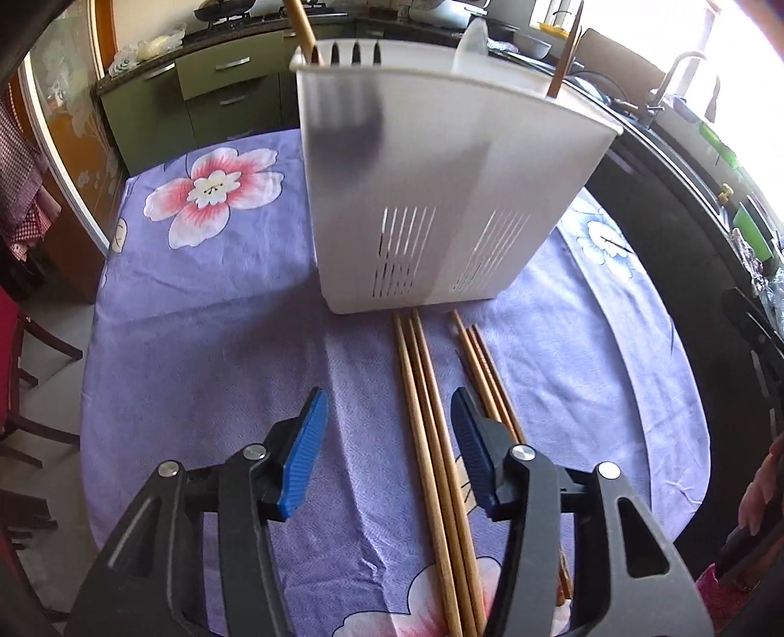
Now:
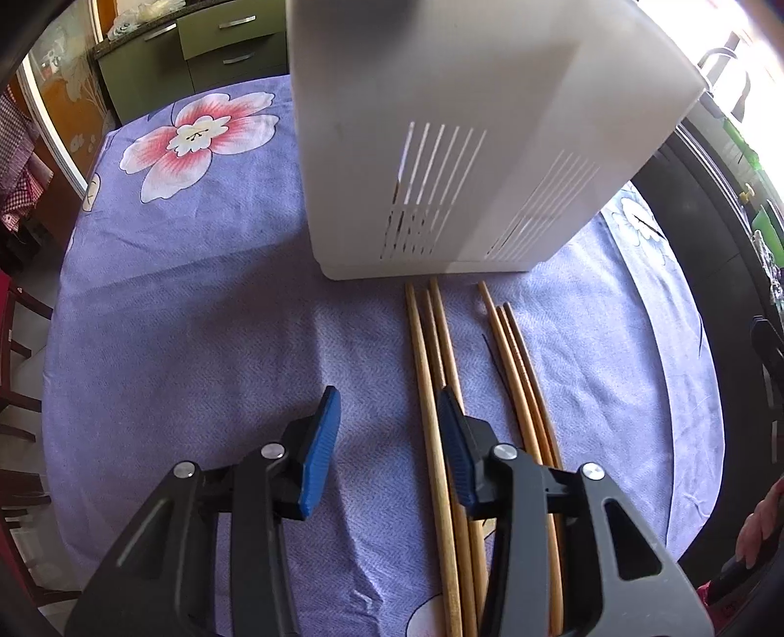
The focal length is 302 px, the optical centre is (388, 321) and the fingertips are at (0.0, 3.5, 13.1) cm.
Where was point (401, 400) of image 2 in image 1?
[393, 402]
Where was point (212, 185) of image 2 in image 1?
[233, 237]
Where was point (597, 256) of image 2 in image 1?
[559, 278]
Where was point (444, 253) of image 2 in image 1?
[420, 291]
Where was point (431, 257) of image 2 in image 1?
[410, 295]
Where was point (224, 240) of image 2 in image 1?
[249, 283]
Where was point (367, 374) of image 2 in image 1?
[366, 383]
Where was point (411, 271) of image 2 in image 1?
[397, 305]
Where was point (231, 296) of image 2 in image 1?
[259, 327]
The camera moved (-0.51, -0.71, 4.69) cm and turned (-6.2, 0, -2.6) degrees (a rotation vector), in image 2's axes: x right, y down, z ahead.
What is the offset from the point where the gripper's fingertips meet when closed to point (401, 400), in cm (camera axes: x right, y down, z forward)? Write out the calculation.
Same point in image 1: (393, 402)
Lens distortion: small
Corrected for the turn = (393, 402) rotated by (6.2, 0, 2.6) degrees = (390, 368)
Disparity in y = 368 - 400 = -32 px
Pixels from centre = 368 - 321 = 47 px
Depth = (focal length × move down - pixels from centre × move ahead) / disparity = (302 × (-0.71) - 47 × 4.69) / (-32) = (-214.42 - 220.43) / (-32) = -434.85 / (-32) = 13.6 cm
Right of the camera = (x - centre x) × depth / focal length = (401 - 388) × 13.6 / 302 = 0.6 cm
Down from the camera = (y - centre y) × depth / focal length = (400 - 321) × 13.6 / 302 = 3.6 cm
Offset = (right, down, depth) - fingertips = (0.6, 3.6, 13.6) - (0.0, 3.5, 13.1) = (0.6, 0.1, 0.5) cm
Would closing now pinch that exact spot? yes
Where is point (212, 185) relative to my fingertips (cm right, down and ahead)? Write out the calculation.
Same point in image 1: (233, 237)
Lens distortion: too large to triangulate
Depth by eye ≈ 16.8 cm
Right of the camera ≈ -12.2 cm
Down from the camera ≈ -9.4 cm
Offset = (right, down, depth) - fingertips = (-12.2, -9.4, 16.8) - (0.0, 3.5, 13.1) = (-12.2, -12.9, 3.7) cm
Would closing now pinch that exact spot? no
